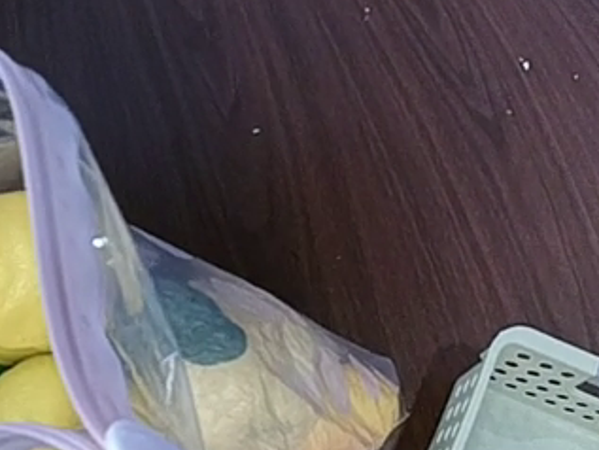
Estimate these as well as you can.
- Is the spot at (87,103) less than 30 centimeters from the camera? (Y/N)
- N
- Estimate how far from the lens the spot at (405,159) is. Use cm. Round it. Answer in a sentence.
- The spot at (405,159) appears at a camera distance of 46 centimeters.
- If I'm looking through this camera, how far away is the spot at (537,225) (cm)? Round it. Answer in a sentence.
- In camera coordinates, the spot at (537,225) has a depth of 45 centimeters.
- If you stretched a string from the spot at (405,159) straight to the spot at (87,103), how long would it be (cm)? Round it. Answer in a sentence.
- The segment joining the spot at (405,159) and the spot at (87,103) has a length of 24 centimeters.
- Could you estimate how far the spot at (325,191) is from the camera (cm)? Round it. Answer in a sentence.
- The spot at (325,191) has a depth from the camera of 44 centimeters.
